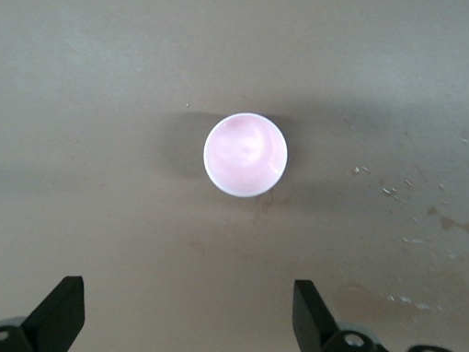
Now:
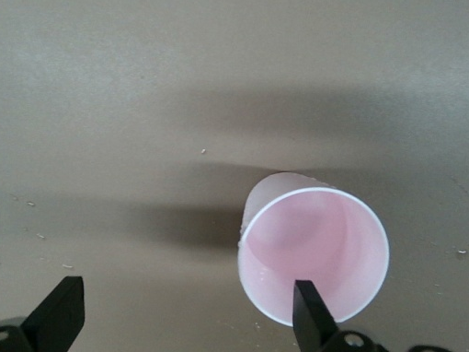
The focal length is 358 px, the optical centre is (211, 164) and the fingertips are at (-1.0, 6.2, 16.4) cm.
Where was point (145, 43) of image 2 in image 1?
[141, 36]
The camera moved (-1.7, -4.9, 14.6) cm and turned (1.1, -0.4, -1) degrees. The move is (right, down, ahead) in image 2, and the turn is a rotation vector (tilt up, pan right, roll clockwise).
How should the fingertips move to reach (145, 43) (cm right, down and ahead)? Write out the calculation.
In image 1: (141, 36)
Lens distortion: small
Without the rotation = (141, 36) rotated by (-1.1, 0.4, 1) degrees = (146, 43)
Parallax in x = 146 - 145 = 1 px, too small to triangulate
Depth ~ 23.8 cm
Right of the camera = (x - centre x) * depth / focal length = (145 - 211) * 23.8 / 358 = -4.4 cm
Down from the camera = (y - centre y) * depth / focal length = (43 - 164) * 23.8 / 358 = -8.0 cm
Offset = (right, down, depth) - fingertips = (-4.4, -8.0, 23.8) - (-1.0, 6.2, 16.4) = (-3.4, -14.2, 7.4) cm
Would closing now pinch that exact spot? no
